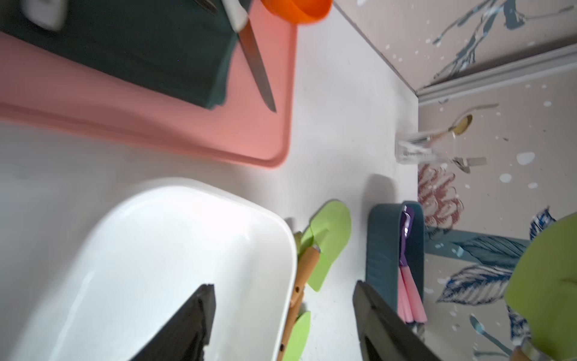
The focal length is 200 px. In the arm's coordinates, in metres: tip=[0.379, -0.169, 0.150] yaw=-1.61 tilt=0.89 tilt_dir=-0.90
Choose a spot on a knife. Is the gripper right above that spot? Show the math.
Knife: pixel (237, 14)
Spot straight below the gripper: (189, 239)
Error right in the picture ≈ 0.037 m
Error up in the picture ≈ 0.221 m
Picture right, in the arm's axes = (cos(yaw), sin(yaw)) = (cos(-1.61), sin(-1.61)) = (-0.039, -0.999)
Picture up, in the arm's axes = (-sin(yaw), cos(yaw)) = (0.999, -0.039)
Move = error right × picture right + error up × picture up = 0.037 × (-0.039, -0.999) + 0.221 × (0.999, -0.039) = (0.219, -0.046) m
New position = tip + move = (0.379, -0.169) + (0.219, -0.046) = (0.598, -0.215) m
Distance to move = √(0.219² + (-0.046)²) = 0.224 m
Lined up (within 0.02 m)? 0.224 ≥ 0.02, so no
